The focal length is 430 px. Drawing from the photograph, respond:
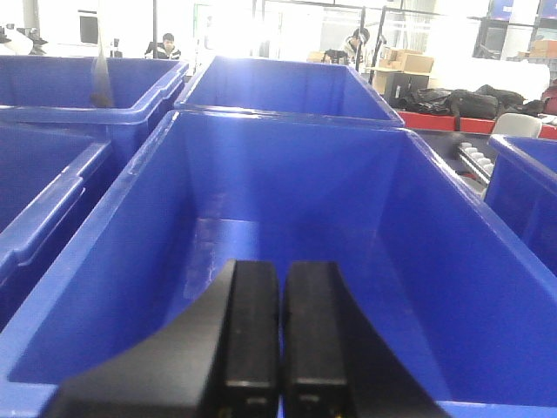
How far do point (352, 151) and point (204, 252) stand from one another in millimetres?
254

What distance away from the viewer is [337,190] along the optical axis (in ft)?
2.116

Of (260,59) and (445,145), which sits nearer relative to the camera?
(260,59)

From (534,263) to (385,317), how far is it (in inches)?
7.96

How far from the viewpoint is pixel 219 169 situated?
63.3 centimetres

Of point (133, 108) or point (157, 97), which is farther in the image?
point (157, 97)

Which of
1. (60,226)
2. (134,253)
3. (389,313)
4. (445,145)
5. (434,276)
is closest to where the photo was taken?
(60,226)

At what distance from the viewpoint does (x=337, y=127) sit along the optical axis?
0.611 meters

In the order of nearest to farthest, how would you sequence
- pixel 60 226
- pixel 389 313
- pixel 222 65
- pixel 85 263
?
1. pixel 85 263
2. pixel 60 226
3. pixel 389 313
4. pixel 222 65

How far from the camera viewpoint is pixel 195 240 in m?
0.609

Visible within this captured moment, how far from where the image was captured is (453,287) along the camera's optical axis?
16.95 inches

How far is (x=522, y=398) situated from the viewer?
1.036 ft

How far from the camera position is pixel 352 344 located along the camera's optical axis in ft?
0.263

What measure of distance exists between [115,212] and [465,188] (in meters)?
0.346

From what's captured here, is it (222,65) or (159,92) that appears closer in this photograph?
(159,92)

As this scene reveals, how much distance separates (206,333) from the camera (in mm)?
80

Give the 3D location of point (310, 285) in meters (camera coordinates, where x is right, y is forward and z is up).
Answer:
(0.010, 0.101, -0.023)

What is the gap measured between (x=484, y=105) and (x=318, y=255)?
7.545ft

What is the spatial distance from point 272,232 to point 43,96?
0.519 m

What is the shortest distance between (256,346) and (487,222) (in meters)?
0.365

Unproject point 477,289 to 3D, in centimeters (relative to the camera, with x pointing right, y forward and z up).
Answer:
(18.8, 38.9, -9.0)

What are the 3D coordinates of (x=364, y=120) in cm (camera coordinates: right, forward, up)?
(14.0, 62.7, 10.1)

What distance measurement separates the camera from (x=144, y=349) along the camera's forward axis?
0.073 metres
